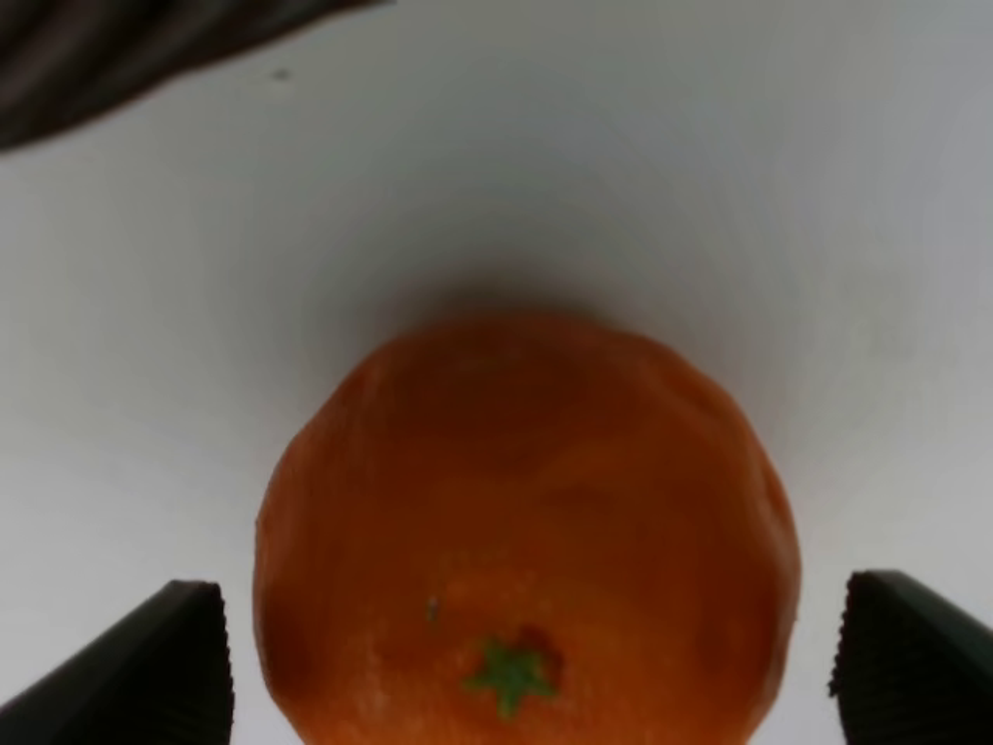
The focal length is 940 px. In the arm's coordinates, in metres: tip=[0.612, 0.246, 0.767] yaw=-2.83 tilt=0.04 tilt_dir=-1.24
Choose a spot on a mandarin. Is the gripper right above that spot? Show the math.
Mandarin: pixel (528, 534)
Going straight down, the gripper lands at: (528, 609)
Gap right in the image ~ 0.000 m
Gap up in the image ~ 0.018 m
Image right, in the arm's axes = (cos(yaw), sin(yaw)) = (cos(-2.83), sin(-2.83)) = (-0.952, -0.307)
Image up, in the arm's axes = (-sin(yaw), cos(yaw)) = (0.307, -0.952)
Move = gap right * image right + gap up * image up = 0.000 * (-0.952, -0.307) + 0.018 * (0.307, -0.952) = (0.006, -0.017) m
Goal = tip + move = (0.612, 0.246) + (0.006, -0.017) = (0.618, 0.229) m
Distance to move = sqrt(0.006**2 + (-0.017)**2) = 0.018 m
Lined up (within 0.02 m)? 0.018 < 0.02, so yes
